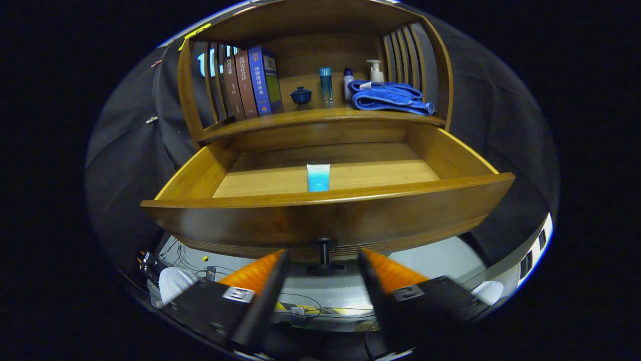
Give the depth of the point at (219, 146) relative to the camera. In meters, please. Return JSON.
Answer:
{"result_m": 0.319}
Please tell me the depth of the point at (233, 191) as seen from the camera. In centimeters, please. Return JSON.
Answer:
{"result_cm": 30.6}
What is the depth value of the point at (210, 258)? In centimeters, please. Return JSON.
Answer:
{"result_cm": 81.2}
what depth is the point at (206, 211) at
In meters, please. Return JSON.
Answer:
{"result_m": 0.128}
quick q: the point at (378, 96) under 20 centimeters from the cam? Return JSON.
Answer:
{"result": false}
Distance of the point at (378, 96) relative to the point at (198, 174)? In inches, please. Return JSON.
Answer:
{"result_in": 15.8}
